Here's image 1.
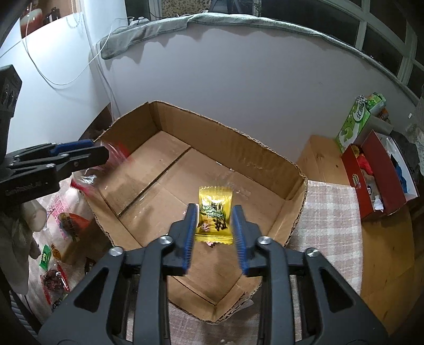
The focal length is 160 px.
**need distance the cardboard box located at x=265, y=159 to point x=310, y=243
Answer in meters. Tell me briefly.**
Just about 0.122 m.

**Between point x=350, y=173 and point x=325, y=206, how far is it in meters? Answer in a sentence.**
It's about 0.469 m.

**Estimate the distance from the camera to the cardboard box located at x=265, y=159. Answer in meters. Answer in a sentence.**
I'd say 0.179 m.

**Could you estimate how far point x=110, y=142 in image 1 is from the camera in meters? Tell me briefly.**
Roughly 0.213 m from the viewpoint.

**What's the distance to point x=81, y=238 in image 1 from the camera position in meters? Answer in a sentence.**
That's 0.145 m.

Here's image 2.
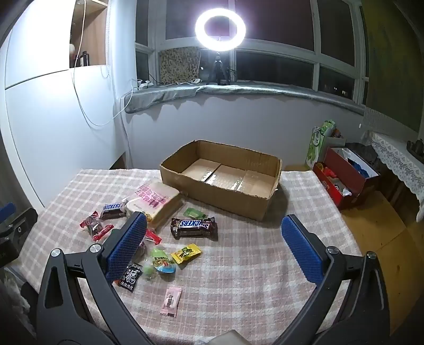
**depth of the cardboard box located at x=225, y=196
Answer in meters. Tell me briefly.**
Roughly 0.301 m from the viewpoint.

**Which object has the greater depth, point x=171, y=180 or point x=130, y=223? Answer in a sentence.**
Point x=171, y=180, it's more distant.

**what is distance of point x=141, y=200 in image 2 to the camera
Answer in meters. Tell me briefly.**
Looks like 0.303 m.

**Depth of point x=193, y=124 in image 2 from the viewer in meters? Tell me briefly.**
Close to 0.802 m.

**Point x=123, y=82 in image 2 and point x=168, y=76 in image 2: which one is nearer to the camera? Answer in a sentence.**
Point x=123, y=82 in image 2 sits closer.

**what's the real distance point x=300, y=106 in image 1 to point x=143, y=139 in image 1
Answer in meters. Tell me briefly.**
Roughly 0.563 m in a straight line.

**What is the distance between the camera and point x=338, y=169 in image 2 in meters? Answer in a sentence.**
The depth is 0.652 m.

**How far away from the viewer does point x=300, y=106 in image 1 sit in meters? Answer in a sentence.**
The depth is 0.534 m.

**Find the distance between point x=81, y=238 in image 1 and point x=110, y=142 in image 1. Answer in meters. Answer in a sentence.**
I'd say 0.147 m.

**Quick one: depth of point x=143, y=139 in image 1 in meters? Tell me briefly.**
Roughly 0.262 m from the viewpoint.

